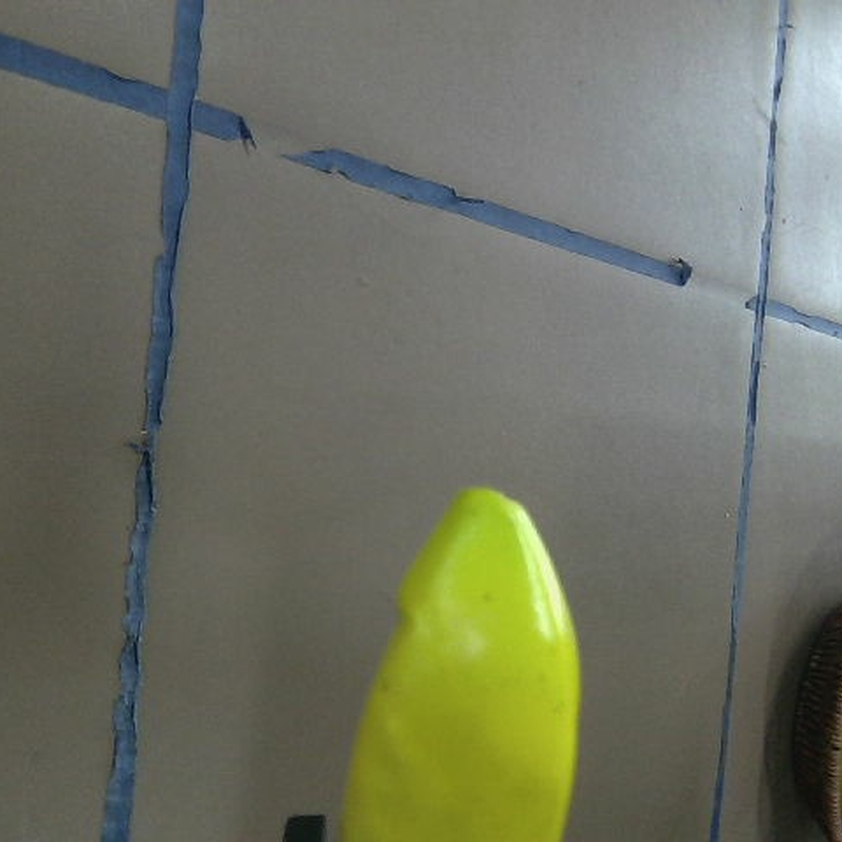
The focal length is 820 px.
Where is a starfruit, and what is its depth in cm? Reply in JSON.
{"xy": [467, 744], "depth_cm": 11.3}
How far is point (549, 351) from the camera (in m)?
0.385
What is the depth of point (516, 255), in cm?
36.7
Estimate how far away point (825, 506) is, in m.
0.579
